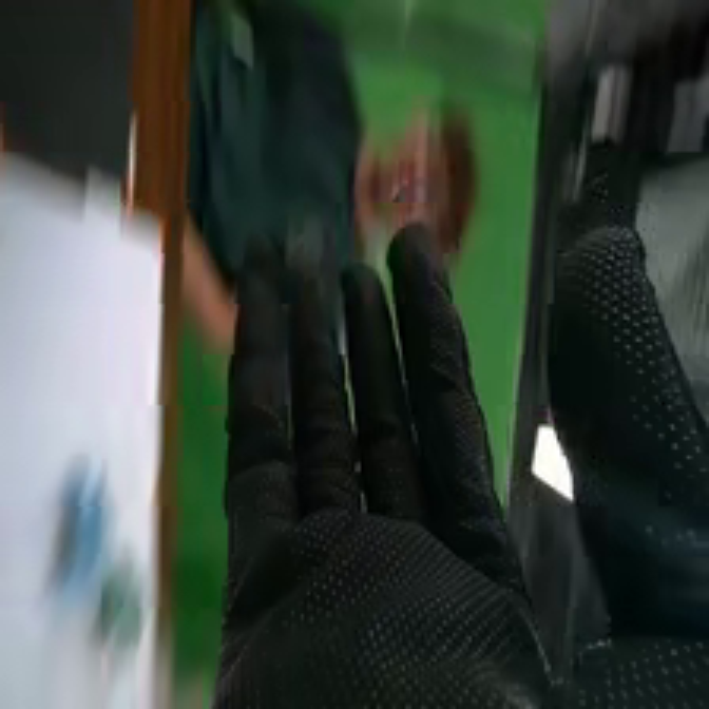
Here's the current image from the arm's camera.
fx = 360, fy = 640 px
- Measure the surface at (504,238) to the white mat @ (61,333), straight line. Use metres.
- Approximately 1.37 m
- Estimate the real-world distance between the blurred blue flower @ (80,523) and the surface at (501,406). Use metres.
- Approximately 1.32 m
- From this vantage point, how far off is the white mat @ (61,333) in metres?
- Approximately 0.22 m
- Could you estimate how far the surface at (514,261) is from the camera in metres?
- Approximately 1.35 m
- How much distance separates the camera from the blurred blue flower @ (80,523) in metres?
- Approximately 0.22 m
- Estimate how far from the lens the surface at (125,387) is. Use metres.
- Approximately 0.29 m
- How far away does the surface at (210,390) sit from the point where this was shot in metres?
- Approximately 1.24 m
